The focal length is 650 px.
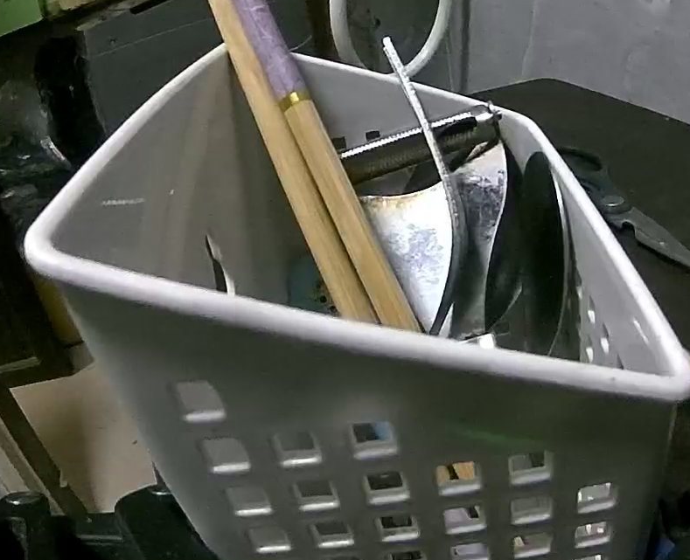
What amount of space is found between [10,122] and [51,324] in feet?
1.893

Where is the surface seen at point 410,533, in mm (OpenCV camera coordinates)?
(9, 37, 91)

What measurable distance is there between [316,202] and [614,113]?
1.694 feet

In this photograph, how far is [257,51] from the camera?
149mm

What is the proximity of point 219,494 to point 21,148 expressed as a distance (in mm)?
1823

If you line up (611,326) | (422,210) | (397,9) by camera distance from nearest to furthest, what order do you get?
(611,326), (422,210), (397,9)

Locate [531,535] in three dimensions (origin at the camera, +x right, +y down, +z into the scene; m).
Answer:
(0.027, 0.038, 0.089)

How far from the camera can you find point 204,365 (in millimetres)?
74

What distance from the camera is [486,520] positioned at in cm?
8.8

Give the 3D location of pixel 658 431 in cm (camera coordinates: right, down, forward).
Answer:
(4.0, 2.0, 7.7)

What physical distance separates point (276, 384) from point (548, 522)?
0.046m

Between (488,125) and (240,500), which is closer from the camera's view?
(240,500)

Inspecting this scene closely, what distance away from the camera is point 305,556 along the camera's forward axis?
0.095 metres

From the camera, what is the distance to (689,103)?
0.509m

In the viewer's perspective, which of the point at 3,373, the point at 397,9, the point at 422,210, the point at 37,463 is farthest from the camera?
the point at 3,373

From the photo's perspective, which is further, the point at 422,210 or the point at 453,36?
the point at 453,36

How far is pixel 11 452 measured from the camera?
3.124 ft

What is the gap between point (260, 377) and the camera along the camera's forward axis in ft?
0.247

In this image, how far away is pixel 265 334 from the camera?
0.071 metres

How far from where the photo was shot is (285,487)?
0.285 ft

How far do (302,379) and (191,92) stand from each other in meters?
0.079

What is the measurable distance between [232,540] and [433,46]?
2.613 feet

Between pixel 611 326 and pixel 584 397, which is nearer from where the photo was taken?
pixel 584 397
